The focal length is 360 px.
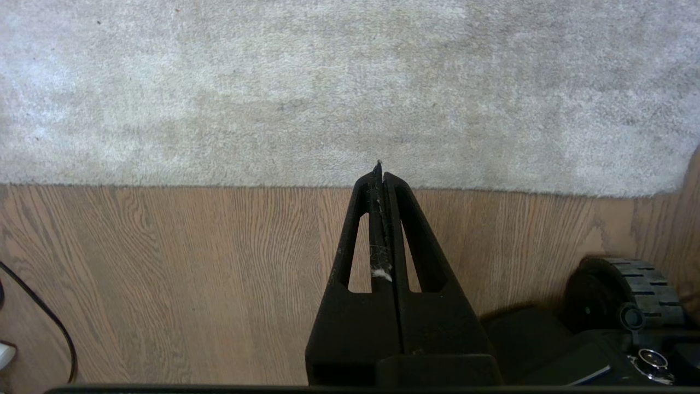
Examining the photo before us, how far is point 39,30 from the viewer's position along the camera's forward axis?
423 mm

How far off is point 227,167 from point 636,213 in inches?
22.50

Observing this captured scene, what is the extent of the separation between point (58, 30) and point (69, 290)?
0.428 m

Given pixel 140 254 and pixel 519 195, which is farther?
pixel 140 254

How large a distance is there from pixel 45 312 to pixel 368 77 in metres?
0.703

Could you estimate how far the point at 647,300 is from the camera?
0.413 metres

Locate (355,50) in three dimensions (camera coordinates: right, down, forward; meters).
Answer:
(0.005, -0.174, 0.412)

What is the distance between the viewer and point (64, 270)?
0.590m

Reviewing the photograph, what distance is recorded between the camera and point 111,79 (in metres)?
0.444

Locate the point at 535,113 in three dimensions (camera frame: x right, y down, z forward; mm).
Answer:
(225, -107, 429)

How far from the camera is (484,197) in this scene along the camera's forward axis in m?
0.488

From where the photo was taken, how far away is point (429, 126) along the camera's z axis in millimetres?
443

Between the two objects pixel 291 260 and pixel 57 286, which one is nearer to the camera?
pixel 291 260

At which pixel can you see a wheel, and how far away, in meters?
(637, 284), 0.425 meters

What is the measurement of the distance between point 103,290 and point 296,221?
1.232ft

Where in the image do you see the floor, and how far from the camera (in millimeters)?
(164,263), 570 millimeters

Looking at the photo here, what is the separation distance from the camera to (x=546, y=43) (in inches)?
15.68

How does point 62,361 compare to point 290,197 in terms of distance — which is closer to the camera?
point 290,197

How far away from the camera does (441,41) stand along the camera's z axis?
1.324 ft
